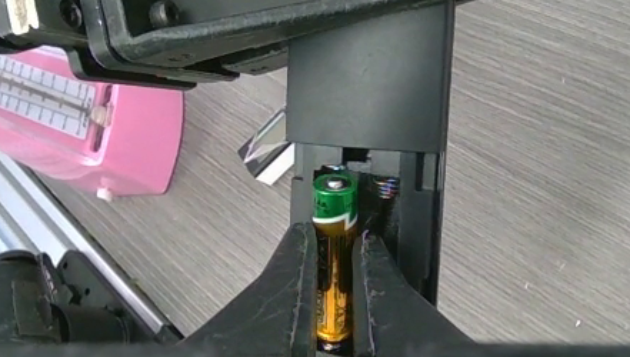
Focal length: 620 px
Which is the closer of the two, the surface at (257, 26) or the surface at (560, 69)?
surface at (257, 26)
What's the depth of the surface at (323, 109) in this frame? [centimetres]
14.3
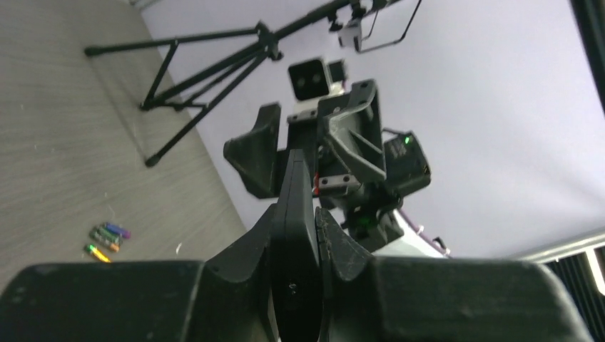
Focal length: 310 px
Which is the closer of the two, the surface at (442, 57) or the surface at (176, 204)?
surface at (176, 204)
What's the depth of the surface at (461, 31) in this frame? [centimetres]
72.4
